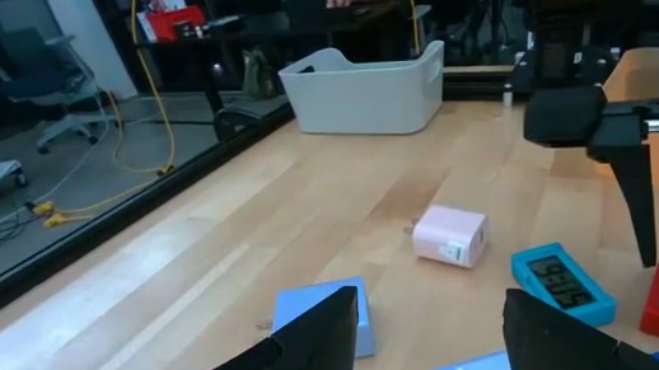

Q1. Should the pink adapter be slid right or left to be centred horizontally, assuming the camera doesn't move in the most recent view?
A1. Left.

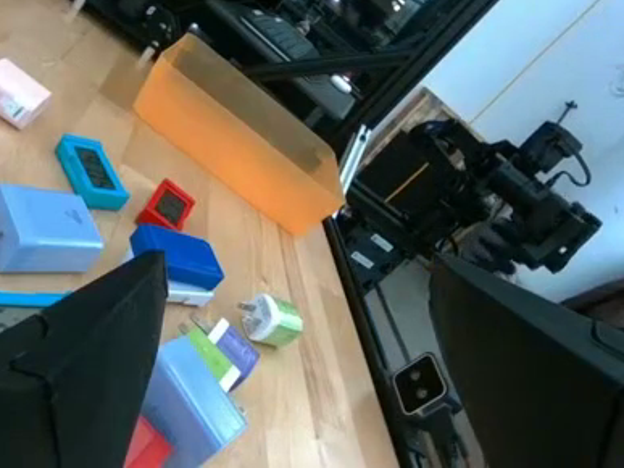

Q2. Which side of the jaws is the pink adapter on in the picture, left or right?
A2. Left.

